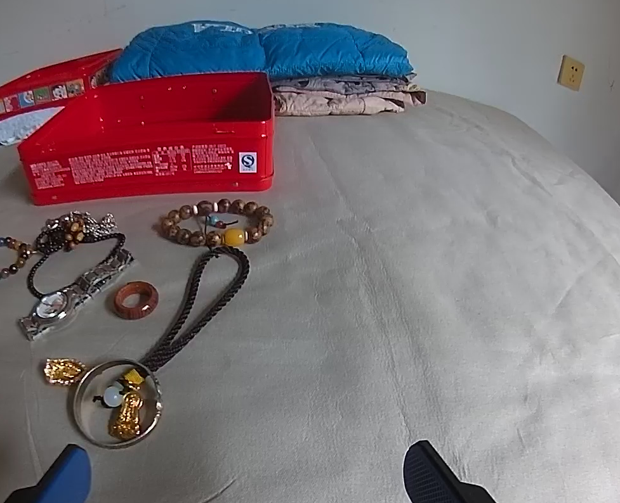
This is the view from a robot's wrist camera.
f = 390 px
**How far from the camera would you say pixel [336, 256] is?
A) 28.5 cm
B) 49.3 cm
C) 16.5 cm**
A

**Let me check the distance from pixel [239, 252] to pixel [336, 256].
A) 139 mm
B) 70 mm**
B

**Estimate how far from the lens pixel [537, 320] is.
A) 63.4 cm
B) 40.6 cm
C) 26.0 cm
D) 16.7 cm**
C

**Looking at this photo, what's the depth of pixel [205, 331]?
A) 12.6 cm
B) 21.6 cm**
B

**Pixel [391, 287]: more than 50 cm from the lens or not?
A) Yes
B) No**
B

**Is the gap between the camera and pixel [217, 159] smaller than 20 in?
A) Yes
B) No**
A

